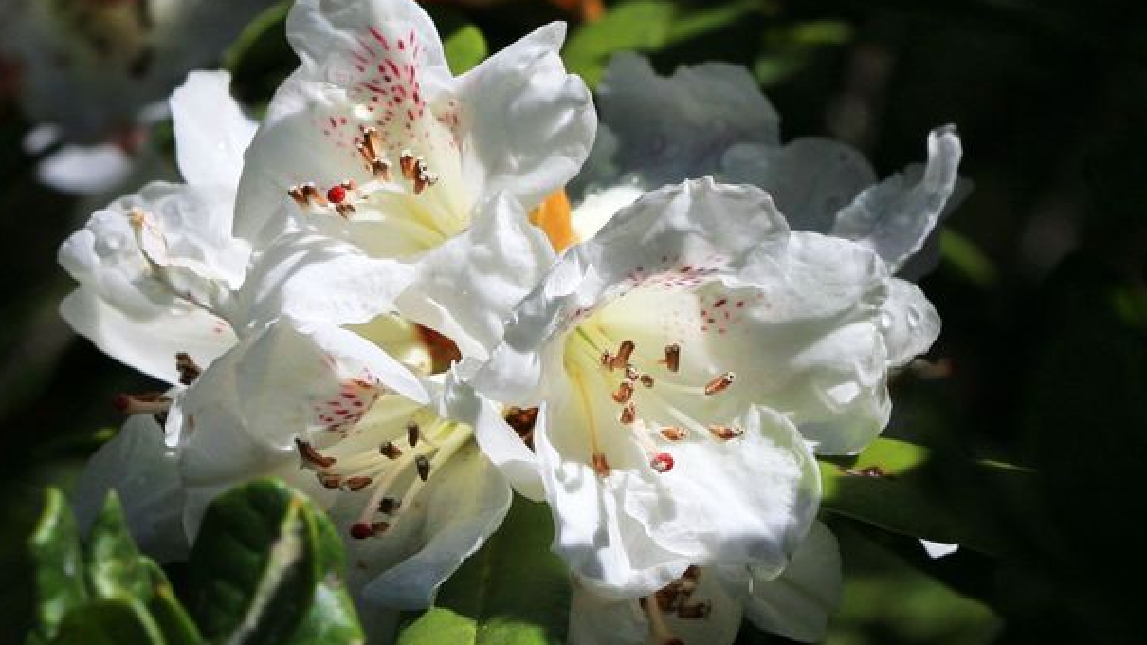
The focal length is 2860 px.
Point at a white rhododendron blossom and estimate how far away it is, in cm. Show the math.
Location: (503, 334)
Edges: (69, 249), (884, 389)
Apparent span = sqrt((884 - 69)^2 + (389 - 249)^2) = 827 px
Actual span: about 11.9 cm
Distance from the camera = focal length * actual span / apparent span = 2860 * 11.9 / 827 = 41.2 cm
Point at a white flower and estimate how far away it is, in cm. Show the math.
Location: (702, 380)
Edges: (558, 516), (857, 243)
Apparent span = sqrt((857 - 558)^2 + (516 - 243)^2) = 405 px
Actual span: about 5.7 cm
Distance from the camera = focal length * actual span / apparent span = 2860 * 5.7 / 405 = 40.3 cm
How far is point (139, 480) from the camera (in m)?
0.420
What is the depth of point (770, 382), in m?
0.410
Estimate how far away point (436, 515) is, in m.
0.414
